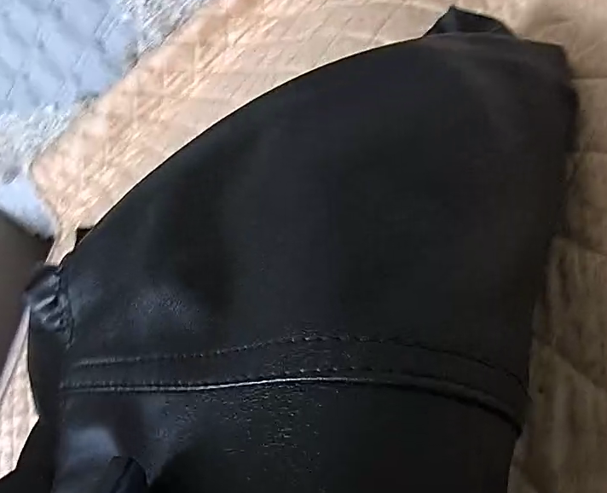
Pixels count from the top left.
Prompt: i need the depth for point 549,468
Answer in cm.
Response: 10.8 cm.

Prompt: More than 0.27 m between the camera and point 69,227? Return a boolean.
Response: True

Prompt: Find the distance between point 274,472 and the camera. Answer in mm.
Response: 94 mm.

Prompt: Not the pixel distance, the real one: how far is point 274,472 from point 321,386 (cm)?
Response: 1.9 cm.

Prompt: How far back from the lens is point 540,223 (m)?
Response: 0.124 m.

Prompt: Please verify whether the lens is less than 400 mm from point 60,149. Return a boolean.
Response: False

